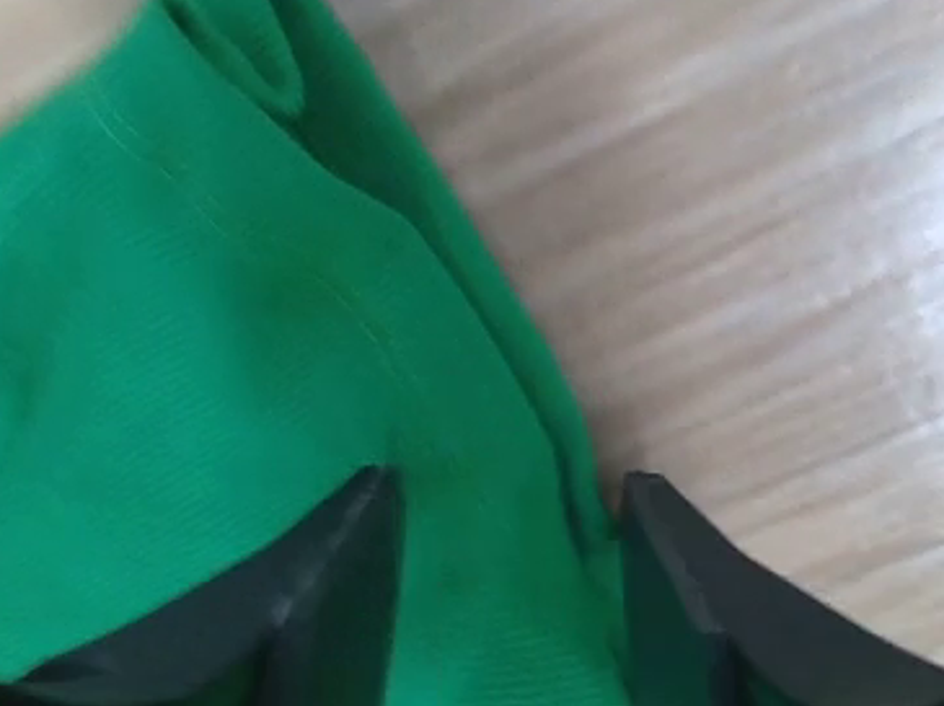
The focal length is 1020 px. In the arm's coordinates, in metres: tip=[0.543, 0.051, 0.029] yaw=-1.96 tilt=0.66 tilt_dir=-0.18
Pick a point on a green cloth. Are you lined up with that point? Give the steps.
Green cloth: at (205, 290)
Spot straight below the gripper: (504, 496)
Gap right in the image ≈ -0.042 m
Gap up in the image ≈ 0.029 m
Image right, in the arm's axes = (cos(yaw), sin(yaw)) = (cos(-1.96), sin(-1.96)) = (-0.379, -0.925)
Image up, in the arm's axes = (-sin(yaw), cos(yaw)) = (0.925, -0.379)
Move = gap right * image right + gap up * image up = -0.042 * (-0.379, -0.925) + 0.029 * (0.925, -0.379) = (0.043, 0.028) m
Goal = tip + move = (0.543, 0.051) + (0.043, 0.028) = (0.586, 0.079) m
Distance to move = sqrt(0.043^2 + 0.028^2) = 0.051 m
Lined up (within 0.02 m)? 0.051 >= 0.02, so no
